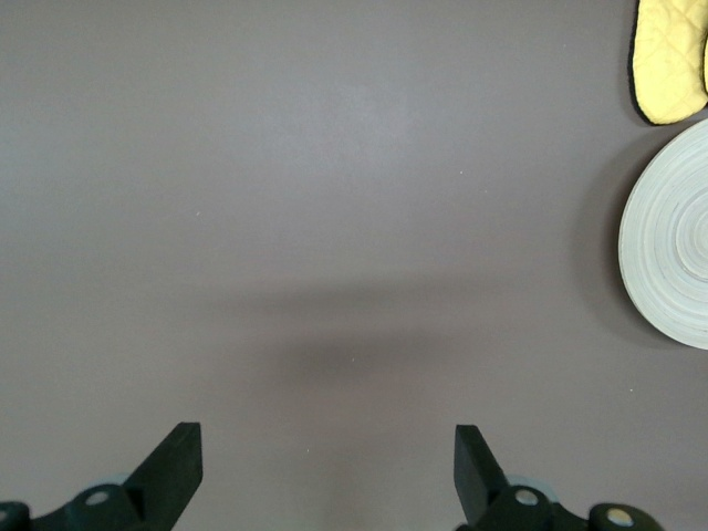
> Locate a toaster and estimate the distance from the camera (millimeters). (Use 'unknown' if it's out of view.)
unknown
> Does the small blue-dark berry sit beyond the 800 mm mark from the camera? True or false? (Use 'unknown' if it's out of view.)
unknown
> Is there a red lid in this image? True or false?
false
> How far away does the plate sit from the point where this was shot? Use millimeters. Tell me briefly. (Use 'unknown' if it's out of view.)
Close to 533 mm.
